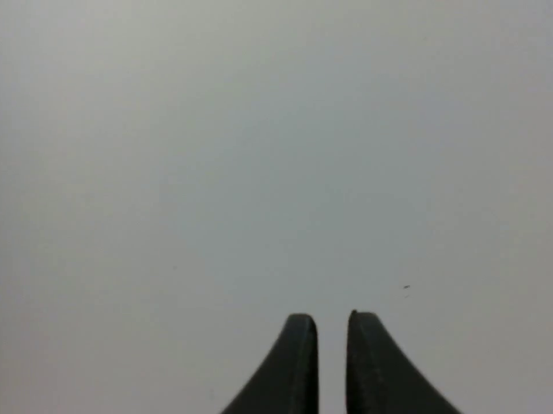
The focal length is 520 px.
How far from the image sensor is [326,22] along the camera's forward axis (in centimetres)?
43.8

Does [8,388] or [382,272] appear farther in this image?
[8,388]

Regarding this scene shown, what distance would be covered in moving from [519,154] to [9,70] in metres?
0.568

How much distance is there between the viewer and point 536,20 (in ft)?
1.196

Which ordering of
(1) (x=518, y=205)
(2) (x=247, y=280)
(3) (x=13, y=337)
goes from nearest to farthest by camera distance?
(1) (x=518, y=205), (2) (x=247, y=280), (3) (x=13, y=337)

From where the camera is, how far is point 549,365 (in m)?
0.388

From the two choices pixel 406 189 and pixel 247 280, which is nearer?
pixel 406 189

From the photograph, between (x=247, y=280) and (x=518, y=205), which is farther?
(x=247, y=280)

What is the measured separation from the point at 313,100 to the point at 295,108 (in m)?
0.019

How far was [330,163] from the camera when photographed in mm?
457

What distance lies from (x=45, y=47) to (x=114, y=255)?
242 mm

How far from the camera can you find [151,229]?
579 mm

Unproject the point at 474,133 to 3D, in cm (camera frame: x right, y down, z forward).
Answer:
(15.3, -5.7, 39.5)

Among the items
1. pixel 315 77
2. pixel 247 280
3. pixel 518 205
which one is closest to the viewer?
pixel 518 205

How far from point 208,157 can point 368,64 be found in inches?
7.24

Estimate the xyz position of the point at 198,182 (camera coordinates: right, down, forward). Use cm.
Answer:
(-7.8, -2.5, 53.3)

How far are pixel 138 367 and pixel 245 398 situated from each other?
590 millimetres

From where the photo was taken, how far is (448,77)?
0.399 meters

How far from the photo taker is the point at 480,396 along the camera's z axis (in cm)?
41.8

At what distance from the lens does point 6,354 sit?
761 millimetres

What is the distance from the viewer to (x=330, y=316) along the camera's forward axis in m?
0.481

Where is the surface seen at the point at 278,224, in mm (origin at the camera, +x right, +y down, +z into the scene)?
(2, 17, 493)

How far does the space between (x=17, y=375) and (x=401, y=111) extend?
2.135 feet
